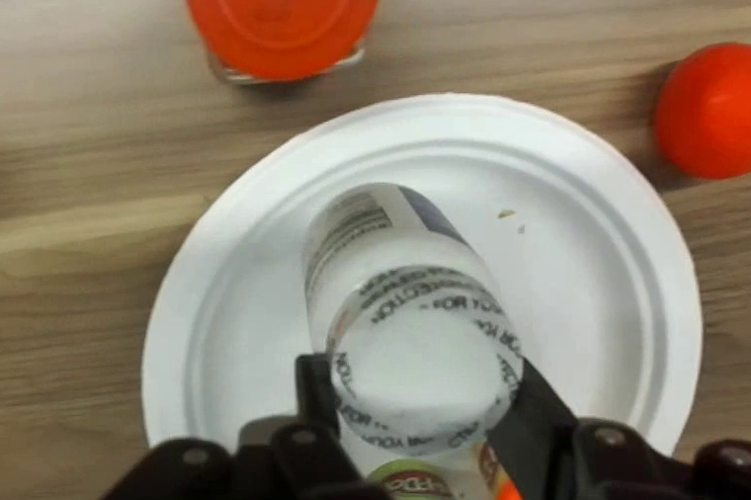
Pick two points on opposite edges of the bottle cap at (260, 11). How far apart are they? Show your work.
Physical span ≈ 4.0 cm
Edge pixels: (190, 11), (374, 11)
Span in pixels = 374 − 190 = 184 px
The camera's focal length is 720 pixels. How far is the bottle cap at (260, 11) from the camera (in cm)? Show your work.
Depth = focal length × physical span / span in pixels = 720 × 4.0 / 184 = 15.7 cm
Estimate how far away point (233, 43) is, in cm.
16.0
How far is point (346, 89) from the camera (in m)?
0.27
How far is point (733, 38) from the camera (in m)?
0.27
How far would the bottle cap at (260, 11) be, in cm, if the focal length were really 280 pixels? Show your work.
Depth = focal length × physical span / span in pixels = 280 × 4.0 / 184 = 6.1 cm
